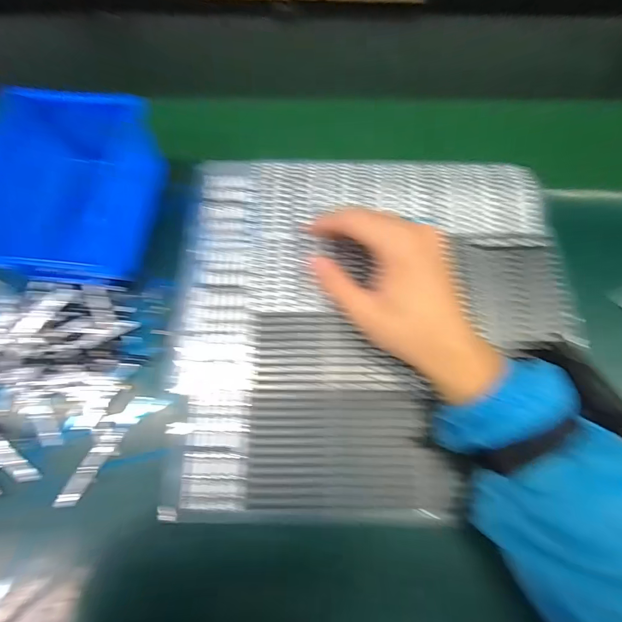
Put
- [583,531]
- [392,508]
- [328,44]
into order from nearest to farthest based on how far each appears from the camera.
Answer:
[583,531] → [392,508] → [328,44]

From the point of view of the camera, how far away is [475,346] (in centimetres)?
23.0

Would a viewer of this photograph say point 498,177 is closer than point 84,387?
No

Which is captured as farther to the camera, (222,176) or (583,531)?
(222,176)

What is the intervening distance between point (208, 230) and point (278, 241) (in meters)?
0.07

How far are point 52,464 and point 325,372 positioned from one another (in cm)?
21.1

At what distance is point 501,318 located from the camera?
27.9 centimetres

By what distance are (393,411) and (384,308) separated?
8.1 cm

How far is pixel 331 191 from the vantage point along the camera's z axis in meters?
0.32

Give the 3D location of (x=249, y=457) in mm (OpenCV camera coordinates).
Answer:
(-45, 105, 251)

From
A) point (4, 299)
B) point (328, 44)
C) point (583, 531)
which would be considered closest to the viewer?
point (583, 531)

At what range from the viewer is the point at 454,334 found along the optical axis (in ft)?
0.74

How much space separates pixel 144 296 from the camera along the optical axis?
292 millimetres

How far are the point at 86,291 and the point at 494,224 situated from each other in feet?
1.17

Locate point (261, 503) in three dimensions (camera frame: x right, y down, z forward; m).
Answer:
(-0.035, 0.134, 0.244)

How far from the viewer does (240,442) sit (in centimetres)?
25.4

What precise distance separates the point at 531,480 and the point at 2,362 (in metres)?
0.38

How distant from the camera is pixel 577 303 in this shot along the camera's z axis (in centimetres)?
30.5

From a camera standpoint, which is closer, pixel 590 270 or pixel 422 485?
pixel 422 485

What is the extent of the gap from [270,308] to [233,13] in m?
0.43

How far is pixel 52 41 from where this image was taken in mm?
432

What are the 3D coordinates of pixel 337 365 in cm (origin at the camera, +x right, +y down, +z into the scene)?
(2.0, 4.2, 26.9)

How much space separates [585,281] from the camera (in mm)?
302
